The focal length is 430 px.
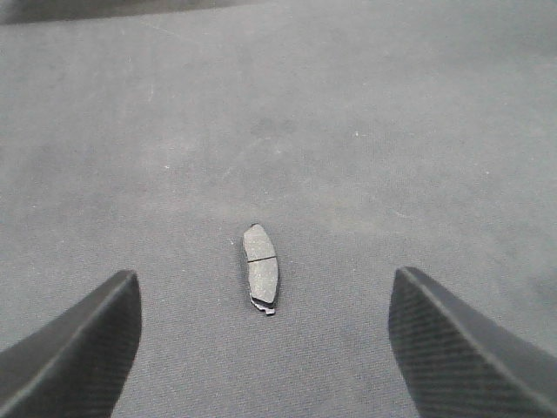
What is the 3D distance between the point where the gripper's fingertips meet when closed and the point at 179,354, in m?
0.352

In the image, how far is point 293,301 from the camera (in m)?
0.464

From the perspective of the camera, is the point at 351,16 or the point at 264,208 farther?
the point at 351,16

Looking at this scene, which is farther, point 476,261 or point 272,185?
point 272,185

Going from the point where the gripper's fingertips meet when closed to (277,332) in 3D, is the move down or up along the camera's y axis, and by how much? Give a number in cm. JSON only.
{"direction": "down", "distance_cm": 11.7}

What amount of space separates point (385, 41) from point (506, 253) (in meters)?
0.450

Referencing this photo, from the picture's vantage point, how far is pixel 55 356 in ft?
0.252

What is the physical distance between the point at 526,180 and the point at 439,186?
0.368 feet

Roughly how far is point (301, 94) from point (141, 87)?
265mm

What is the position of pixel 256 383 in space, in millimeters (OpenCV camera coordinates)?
(-12, 186, 414)

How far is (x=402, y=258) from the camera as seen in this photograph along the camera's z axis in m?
0.493

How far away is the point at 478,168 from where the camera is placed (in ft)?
1.890

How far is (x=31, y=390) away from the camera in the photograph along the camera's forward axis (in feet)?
0.219

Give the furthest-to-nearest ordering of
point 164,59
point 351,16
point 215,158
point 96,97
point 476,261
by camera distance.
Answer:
point 351,16 → point 164,59 → point 96,97 → point 215,158 → point 476,261

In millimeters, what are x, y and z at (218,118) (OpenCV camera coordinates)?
(-76, -108, 657)

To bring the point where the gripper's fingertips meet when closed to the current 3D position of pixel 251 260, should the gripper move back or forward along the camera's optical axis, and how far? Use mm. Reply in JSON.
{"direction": "forward", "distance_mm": 362}

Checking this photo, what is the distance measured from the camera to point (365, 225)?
1.717ft

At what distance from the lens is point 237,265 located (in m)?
0.494

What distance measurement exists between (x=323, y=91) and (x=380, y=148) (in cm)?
14.9

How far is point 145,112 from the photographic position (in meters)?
0.672

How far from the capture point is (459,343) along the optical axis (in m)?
0.081

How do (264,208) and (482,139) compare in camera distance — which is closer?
(264,208)

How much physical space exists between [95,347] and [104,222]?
49.0 cm

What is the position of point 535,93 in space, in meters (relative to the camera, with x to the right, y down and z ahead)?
(0.413, -0.148, 0.672)

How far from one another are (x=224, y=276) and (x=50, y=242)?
0.714ft

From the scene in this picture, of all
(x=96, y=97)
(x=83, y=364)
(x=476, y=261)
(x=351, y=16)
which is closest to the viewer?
(x=83, y=364)

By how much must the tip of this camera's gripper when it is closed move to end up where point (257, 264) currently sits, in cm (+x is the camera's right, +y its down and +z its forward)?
(-1.3, 5.4, 35.9)
